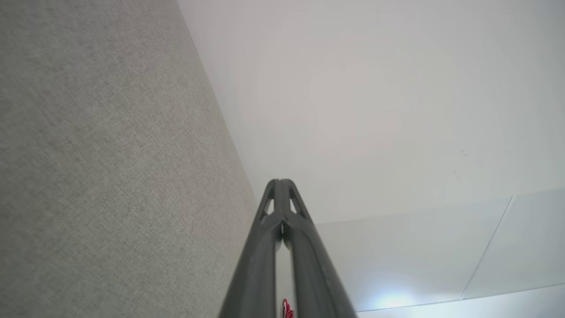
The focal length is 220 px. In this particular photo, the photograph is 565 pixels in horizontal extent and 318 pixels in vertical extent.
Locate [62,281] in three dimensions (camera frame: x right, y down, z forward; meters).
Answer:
(-0.135, 0.080, 0.124)

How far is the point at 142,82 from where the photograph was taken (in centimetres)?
21.7

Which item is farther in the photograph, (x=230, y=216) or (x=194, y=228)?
(x=230, y=216)

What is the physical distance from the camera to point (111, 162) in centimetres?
16.7

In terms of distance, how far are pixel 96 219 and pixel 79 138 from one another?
0.190 ft

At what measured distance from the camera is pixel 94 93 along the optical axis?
16.3 cm

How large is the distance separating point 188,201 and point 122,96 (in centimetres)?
13.0

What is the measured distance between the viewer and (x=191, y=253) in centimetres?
24.2

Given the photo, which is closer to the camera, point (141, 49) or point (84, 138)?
point (84, 138)

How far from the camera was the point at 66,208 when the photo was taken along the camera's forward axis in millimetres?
132

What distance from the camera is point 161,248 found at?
20.1 centimetres

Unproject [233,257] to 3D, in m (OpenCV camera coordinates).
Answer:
(-0.078, 0.171, 0.343)

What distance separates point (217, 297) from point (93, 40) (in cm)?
31.3

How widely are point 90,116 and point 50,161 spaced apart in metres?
0.044

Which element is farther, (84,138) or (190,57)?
(190,57)

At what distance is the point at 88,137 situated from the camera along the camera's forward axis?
153mm

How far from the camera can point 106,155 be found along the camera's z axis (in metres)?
0.164

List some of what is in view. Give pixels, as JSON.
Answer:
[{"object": "garment", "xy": [287, 310]}]
